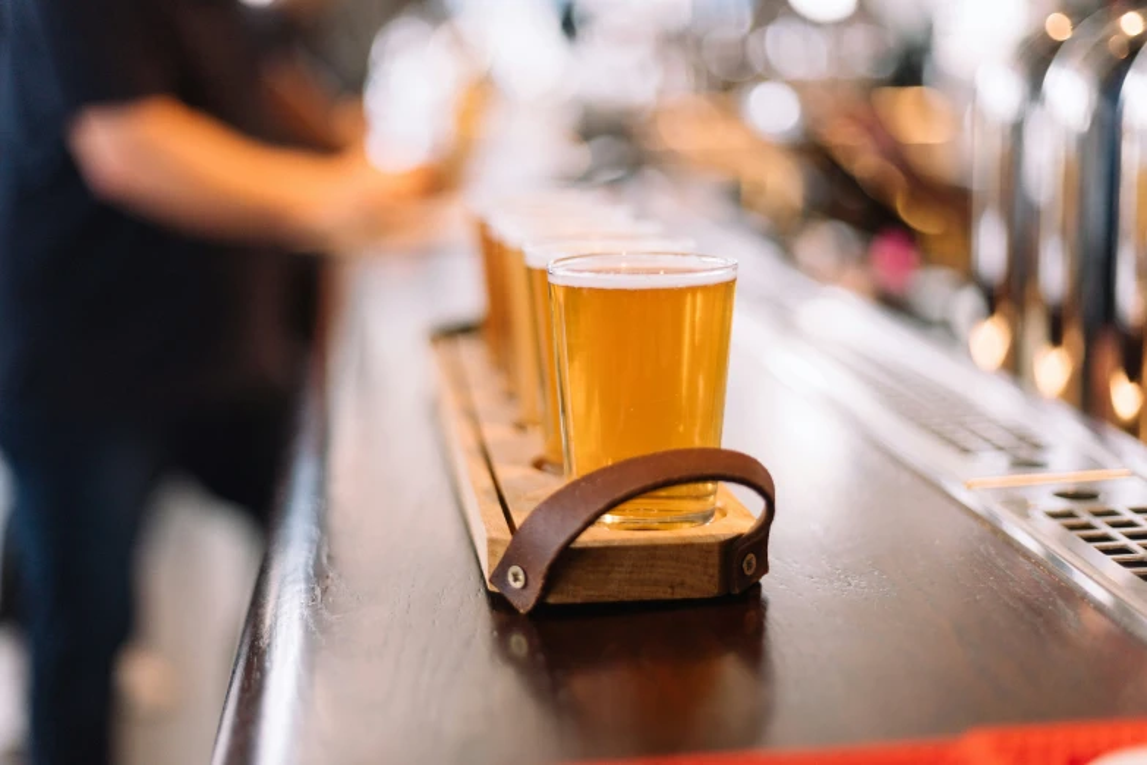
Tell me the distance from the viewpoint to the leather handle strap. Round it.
~64 centimeters
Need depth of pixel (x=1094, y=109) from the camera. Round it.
~90 centimeters
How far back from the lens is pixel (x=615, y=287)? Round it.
~66 centimeters
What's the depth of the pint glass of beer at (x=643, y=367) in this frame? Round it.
~67 centimeters
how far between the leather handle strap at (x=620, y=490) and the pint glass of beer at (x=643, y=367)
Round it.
~5 centimeters
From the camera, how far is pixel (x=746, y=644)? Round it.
~63 centimeters
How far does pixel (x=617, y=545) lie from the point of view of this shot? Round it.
~65 centimeters
